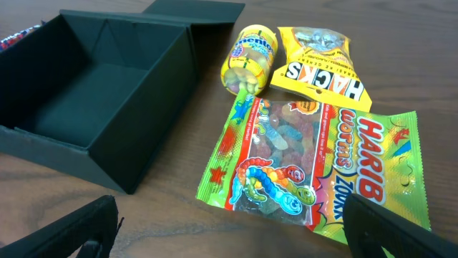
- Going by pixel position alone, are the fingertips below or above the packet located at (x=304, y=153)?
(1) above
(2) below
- 2
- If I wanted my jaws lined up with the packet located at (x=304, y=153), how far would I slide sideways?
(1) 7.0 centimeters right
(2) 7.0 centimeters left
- 1
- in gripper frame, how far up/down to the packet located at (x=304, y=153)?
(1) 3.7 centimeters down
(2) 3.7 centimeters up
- 1
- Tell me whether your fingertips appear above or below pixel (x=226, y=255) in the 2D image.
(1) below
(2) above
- 2
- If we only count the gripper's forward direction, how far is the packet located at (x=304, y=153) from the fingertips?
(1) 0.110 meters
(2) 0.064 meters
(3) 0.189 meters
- 1
